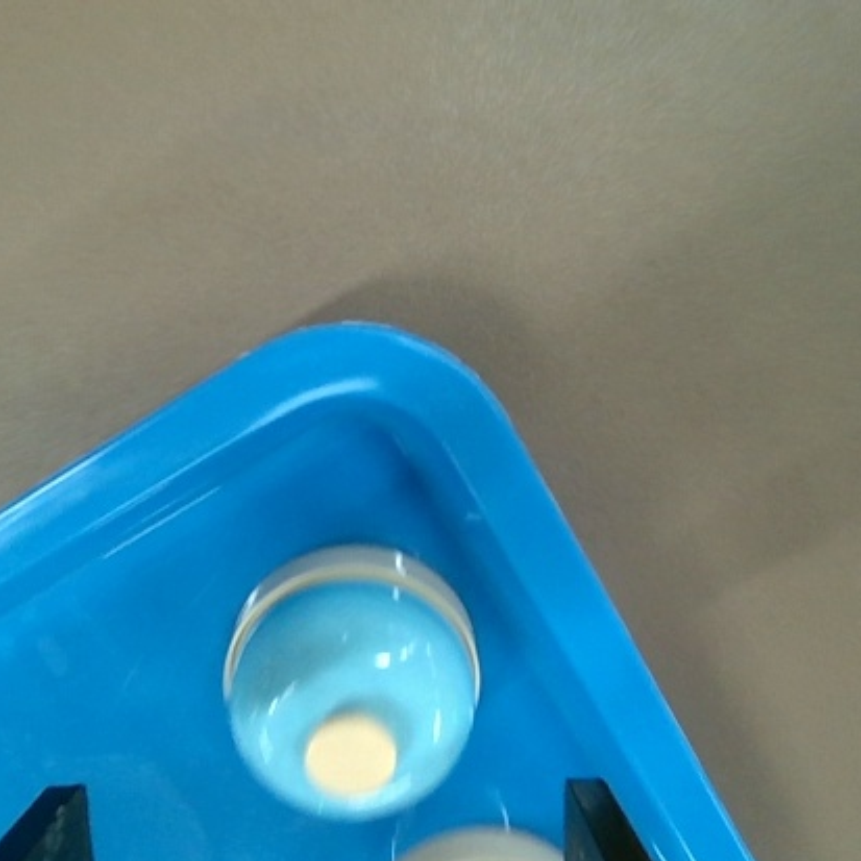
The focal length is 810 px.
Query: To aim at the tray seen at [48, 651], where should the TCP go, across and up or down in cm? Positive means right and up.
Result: (-7.7, 1.4)
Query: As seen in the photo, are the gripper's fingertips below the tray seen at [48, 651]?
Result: yes
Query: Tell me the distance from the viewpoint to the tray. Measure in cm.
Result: 21.5
